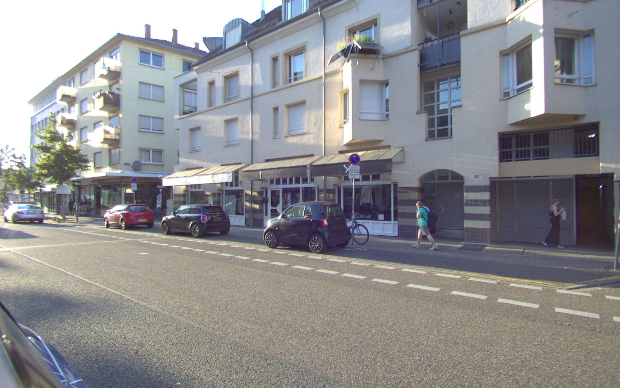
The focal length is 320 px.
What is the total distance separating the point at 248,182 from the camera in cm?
1880

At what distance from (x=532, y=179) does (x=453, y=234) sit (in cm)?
340

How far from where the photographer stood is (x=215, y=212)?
14.8m

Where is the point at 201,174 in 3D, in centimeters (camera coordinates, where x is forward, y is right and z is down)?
(2192, -707, -124)

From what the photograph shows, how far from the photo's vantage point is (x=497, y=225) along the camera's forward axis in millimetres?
12172

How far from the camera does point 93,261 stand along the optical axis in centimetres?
801

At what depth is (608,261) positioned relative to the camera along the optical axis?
824 centimetres

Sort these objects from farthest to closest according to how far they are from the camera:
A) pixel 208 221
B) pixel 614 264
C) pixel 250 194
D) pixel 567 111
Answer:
1. pixel 250 194
2. pixel 208 221
3. pixel 567 111
4. pixel 614 264

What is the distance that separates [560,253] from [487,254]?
2.01 meters

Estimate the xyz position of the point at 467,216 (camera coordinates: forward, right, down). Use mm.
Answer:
(12859, 6465, 910)

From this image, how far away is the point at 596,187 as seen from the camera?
53.4 feet

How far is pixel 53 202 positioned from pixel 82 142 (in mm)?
11998

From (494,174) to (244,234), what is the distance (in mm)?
10782

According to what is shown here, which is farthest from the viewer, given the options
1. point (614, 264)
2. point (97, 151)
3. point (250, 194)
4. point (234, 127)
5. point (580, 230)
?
point (97, 151)

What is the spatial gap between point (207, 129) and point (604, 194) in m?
21.8

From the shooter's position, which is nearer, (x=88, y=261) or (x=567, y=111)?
(x=88, y=261)

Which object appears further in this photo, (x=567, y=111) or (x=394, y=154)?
(x=394, y=154)

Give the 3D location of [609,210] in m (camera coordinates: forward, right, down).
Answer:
(13.28, 12.56, 0.72)

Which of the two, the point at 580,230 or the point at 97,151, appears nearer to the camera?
the point at 580,230

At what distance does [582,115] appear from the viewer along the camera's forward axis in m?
9.64

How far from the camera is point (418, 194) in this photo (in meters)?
12.6

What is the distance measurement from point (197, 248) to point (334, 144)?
7.72 m

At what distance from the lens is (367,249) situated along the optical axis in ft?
35.3
